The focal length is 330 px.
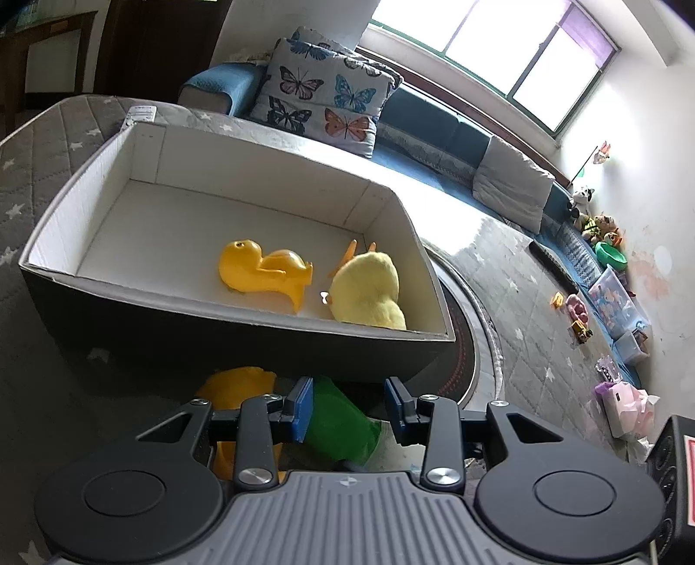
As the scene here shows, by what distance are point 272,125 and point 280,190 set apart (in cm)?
119.2

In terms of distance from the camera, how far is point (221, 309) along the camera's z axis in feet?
0.488

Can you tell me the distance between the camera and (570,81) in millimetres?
1830

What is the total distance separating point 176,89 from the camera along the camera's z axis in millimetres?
1500

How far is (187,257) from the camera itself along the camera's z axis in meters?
0.236

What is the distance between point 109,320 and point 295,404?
118 mm

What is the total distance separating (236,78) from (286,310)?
3.956 ft

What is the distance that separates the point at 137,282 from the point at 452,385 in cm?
28.3

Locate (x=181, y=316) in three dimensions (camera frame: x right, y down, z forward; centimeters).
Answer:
(-8.1, 0.5, 14.1)

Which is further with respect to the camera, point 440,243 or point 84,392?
point 440,243

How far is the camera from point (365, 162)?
1.707 feet

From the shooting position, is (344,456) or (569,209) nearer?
(344,456)

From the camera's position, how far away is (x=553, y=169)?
2.103 metres

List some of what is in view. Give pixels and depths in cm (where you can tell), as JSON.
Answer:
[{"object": "blue sofa", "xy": [434, 134], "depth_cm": 164.9}, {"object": "green plush toy", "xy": [339, 427], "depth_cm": 18.5}, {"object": "butterfly cushion", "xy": [321, 95], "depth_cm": 125.8}, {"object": "yellow plush chick", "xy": [369, 288], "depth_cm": 23.1}, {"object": "grey star-patterned cloth", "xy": [26, 173]}, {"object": "orange rubber duck", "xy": [236, 384], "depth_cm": 15.0}]

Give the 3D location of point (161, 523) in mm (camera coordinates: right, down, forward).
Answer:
(-37, 42, 44)

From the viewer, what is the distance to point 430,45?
181.8cm

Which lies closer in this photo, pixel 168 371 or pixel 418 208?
pixel 168 371

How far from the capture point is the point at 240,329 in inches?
6.16
